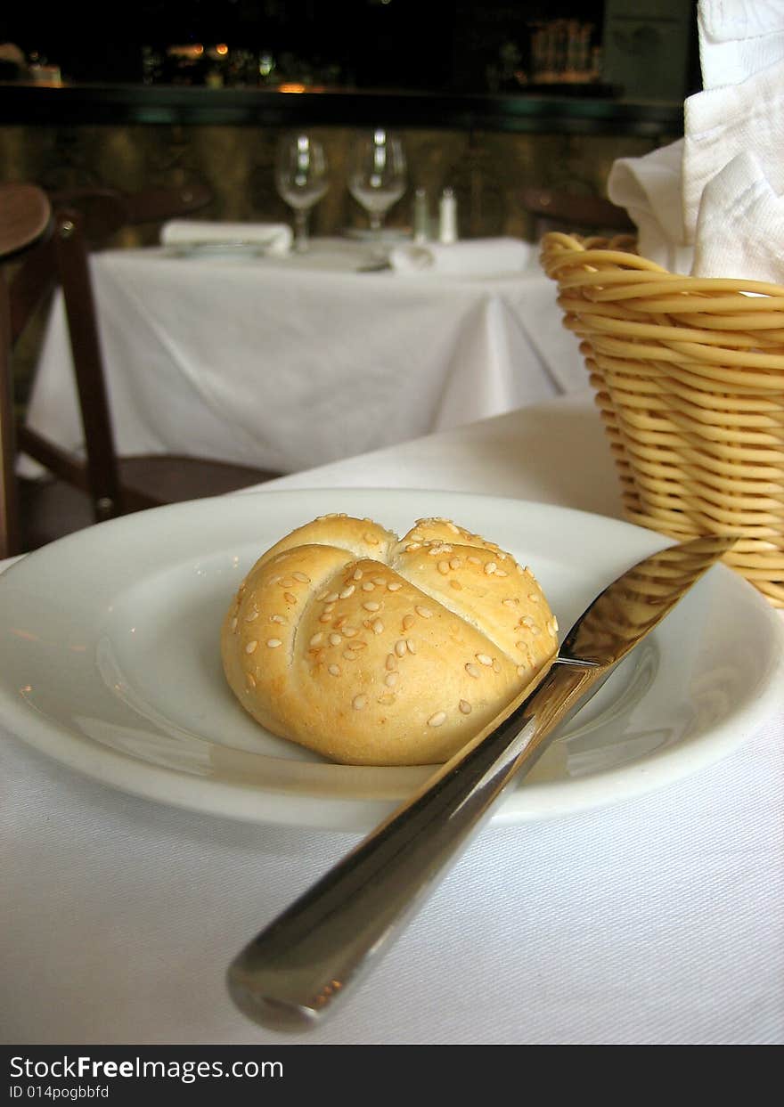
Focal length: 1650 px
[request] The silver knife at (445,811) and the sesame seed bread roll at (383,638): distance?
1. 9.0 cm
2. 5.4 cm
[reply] 2.
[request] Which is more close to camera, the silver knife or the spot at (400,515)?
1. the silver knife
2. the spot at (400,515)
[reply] 1.
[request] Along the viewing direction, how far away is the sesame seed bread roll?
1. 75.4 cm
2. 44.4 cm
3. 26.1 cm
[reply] 2.
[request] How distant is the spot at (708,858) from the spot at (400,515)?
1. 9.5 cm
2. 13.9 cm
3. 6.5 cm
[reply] 2.
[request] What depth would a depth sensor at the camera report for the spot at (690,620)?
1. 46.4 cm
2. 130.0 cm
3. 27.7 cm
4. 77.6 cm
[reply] 1.
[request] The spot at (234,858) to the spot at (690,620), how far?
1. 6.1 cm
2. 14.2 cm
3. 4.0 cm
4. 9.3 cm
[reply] 2.
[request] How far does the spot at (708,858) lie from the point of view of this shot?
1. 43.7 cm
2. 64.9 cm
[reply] 1.
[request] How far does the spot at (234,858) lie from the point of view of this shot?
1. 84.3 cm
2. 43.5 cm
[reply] 2.
